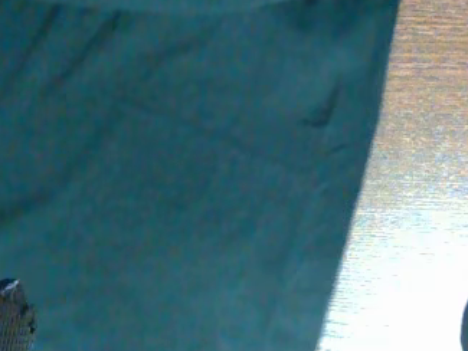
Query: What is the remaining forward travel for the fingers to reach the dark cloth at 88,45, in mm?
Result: 215 mm.
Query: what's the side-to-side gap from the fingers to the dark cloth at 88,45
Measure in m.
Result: Left by 0.100 m.
